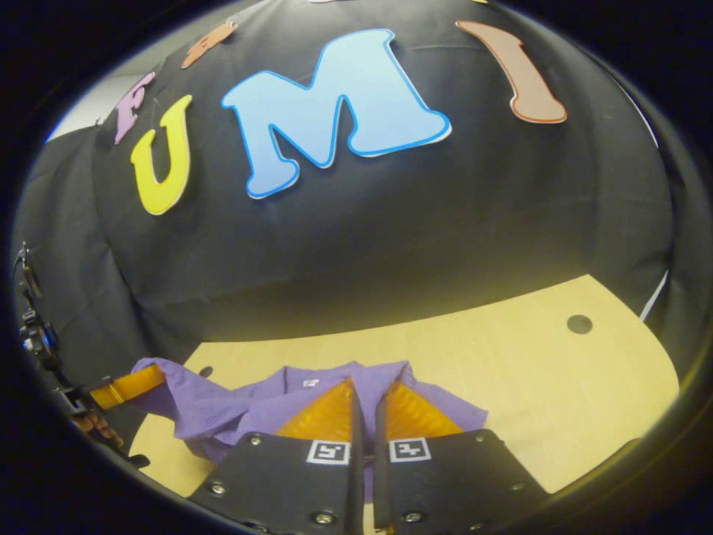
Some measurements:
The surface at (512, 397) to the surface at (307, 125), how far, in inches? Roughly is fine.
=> 21
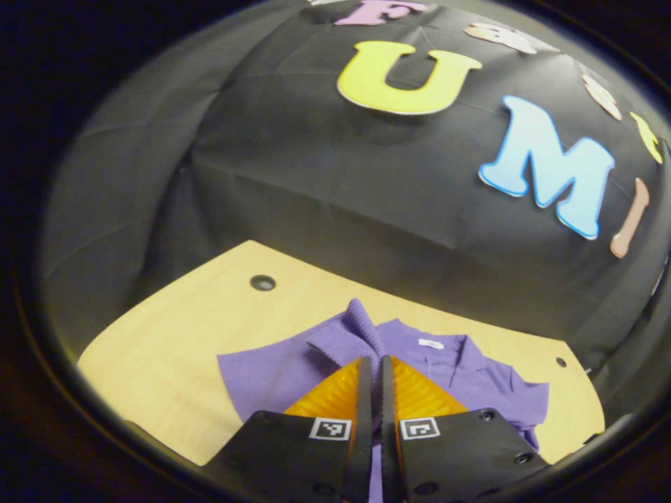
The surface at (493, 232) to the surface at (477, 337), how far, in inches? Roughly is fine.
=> 12
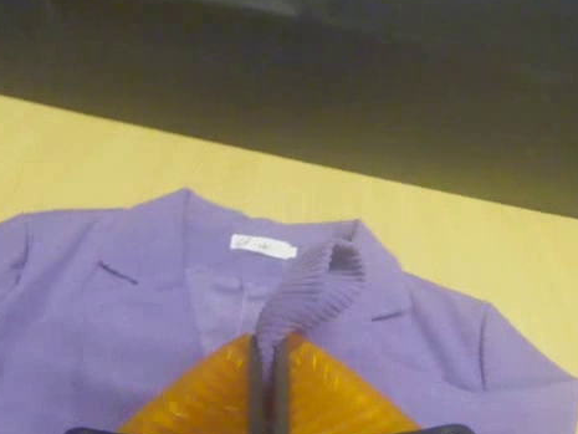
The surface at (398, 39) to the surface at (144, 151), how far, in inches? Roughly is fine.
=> 11
